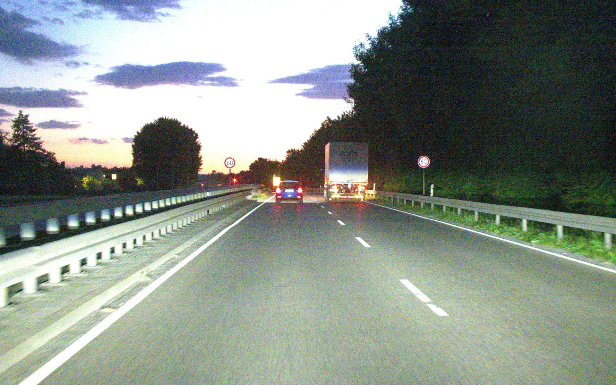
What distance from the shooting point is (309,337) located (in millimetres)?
10817

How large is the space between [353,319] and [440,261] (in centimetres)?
872

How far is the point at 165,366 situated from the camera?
9011 mm

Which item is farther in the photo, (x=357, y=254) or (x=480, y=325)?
(x=357, y=254)

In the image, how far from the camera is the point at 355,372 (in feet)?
29.0

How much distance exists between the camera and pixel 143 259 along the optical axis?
19217mm

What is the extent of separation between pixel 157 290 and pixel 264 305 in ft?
7.32

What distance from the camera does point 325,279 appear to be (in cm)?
1711

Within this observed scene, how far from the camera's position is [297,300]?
46.0 feet

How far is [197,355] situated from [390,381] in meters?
2.03

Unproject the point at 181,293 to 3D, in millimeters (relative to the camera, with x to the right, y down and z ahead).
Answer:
(-1666, 1392, 14669)

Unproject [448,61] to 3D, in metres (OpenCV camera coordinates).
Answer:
(5.86, -5.21, 45.18)

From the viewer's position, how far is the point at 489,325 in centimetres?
1177

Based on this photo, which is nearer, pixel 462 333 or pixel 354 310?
pixel 462 333

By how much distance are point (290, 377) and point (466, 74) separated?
3750 centimetres

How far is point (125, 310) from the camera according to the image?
1278 centimetres

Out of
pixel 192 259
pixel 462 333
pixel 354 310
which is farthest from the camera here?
pixel 192 259

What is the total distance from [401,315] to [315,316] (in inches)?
38.1

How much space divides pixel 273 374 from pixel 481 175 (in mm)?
47847

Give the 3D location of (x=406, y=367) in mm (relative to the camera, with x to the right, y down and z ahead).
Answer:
(838, 1473, 9113)

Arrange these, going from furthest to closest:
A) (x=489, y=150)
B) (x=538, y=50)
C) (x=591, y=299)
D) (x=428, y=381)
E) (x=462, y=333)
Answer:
(x=489, y=150), (x=538, y=50), (x=591, y=299), (x=462, y=333), (x=428, y=381)

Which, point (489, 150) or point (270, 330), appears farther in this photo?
point (489, 150)

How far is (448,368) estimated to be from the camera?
8.96 m
